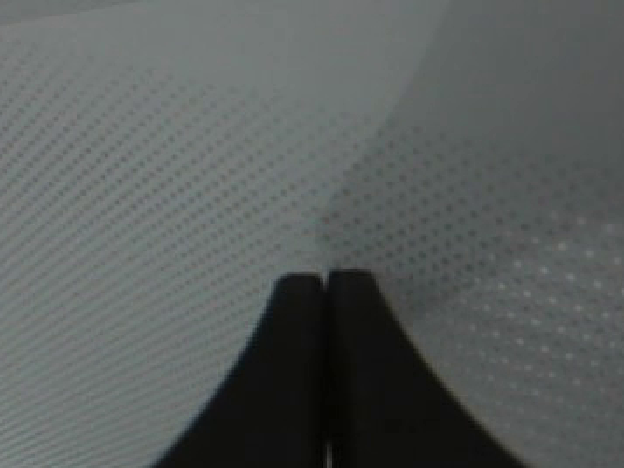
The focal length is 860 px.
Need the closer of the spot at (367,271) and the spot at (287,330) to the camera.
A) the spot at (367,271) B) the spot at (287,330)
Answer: B
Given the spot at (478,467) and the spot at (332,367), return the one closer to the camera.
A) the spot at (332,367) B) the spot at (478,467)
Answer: B
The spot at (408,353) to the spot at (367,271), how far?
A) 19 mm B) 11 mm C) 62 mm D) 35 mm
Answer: D
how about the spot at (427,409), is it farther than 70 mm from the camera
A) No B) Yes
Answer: B
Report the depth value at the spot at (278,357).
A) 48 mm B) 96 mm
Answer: B
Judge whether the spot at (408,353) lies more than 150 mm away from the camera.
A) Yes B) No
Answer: B
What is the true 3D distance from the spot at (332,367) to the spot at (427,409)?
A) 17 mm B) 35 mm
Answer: A
